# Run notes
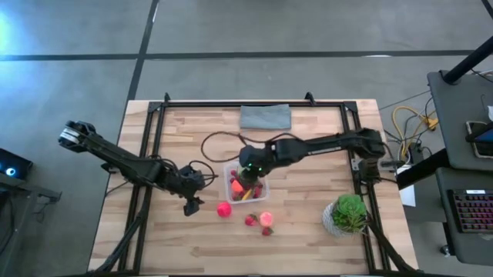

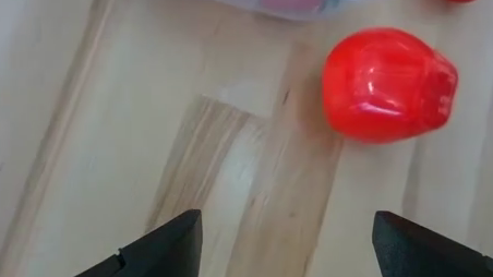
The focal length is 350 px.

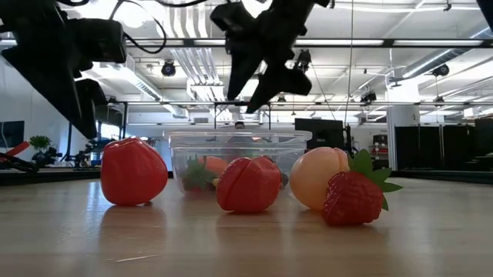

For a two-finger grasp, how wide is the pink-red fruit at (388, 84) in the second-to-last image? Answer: About 0.06 metres across.
